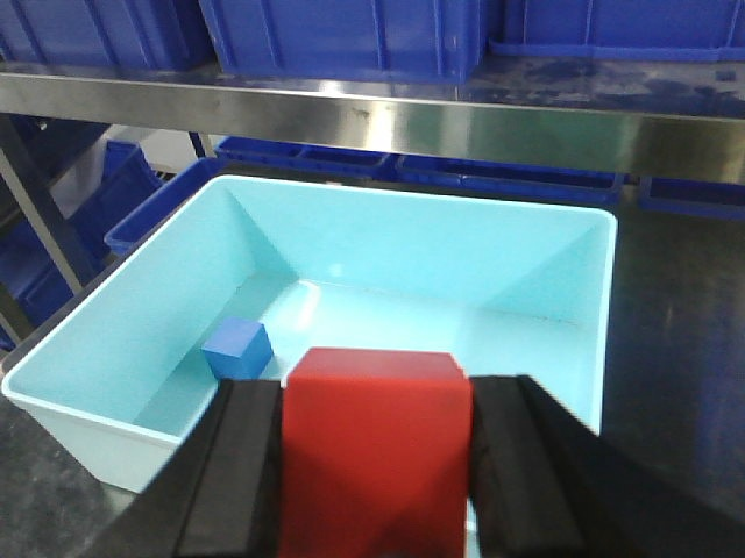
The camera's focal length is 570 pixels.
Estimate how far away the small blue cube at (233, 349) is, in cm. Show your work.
Real size ≈ 5.2 cm
Edges: (201, 349), (271, 349)
Size in pixels = 271 - 201 = 70 px
Distance = focal length * real size / size in pixels = 570 * 5.2 / 70 = 42.3 cm
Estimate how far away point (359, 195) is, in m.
0.446
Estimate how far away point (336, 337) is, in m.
0.463
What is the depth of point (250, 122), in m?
0.655
